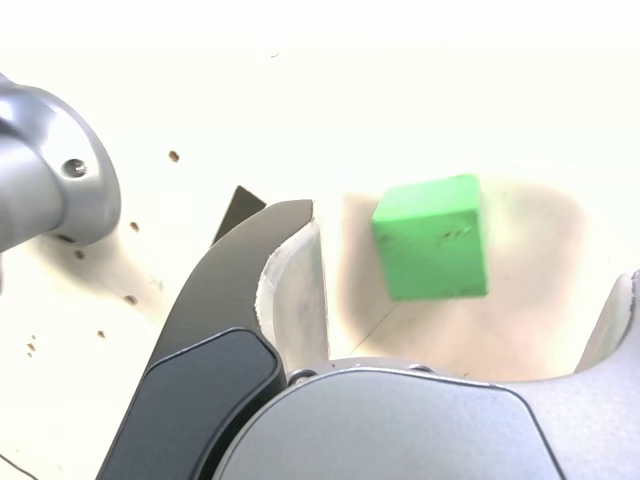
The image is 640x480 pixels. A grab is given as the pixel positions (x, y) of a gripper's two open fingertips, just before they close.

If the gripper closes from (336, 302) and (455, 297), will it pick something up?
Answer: No

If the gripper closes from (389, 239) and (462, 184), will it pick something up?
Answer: No

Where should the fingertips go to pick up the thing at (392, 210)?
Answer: [[369, 234], [512, 218]]

